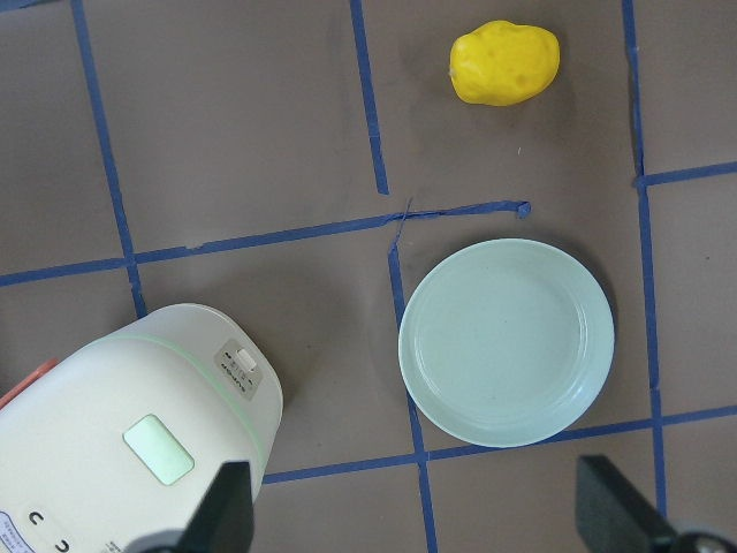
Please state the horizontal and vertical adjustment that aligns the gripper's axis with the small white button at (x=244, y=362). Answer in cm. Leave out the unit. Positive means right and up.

-11.5, -3.6

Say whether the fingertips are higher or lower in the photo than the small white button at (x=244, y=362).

lower

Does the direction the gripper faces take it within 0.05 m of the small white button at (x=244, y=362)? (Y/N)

N

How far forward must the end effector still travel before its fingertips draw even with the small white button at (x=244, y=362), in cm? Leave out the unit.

26.9

